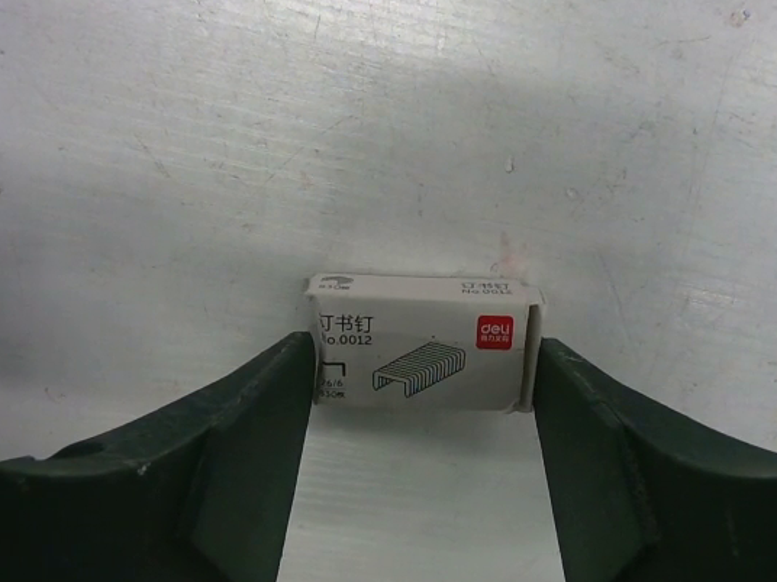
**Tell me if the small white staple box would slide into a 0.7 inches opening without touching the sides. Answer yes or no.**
No.

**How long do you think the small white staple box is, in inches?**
2.1

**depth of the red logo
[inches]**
5.3

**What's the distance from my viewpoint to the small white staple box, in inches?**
5.3

